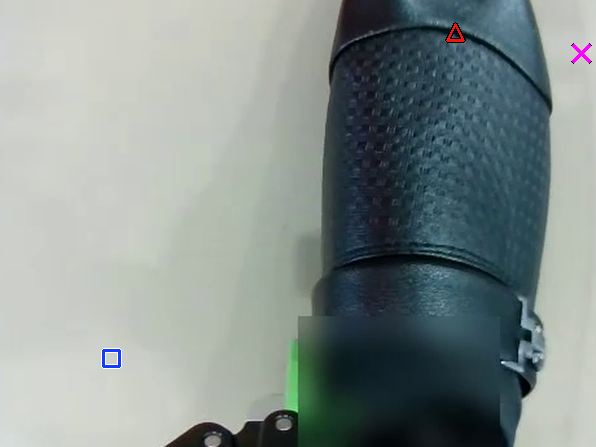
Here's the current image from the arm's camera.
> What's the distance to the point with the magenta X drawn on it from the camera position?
0.171 meters
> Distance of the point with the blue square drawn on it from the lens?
0.245 meters
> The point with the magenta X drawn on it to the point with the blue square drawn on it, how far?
0.283 meters
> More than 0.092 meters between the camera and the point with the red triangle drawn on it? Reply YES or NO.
YES
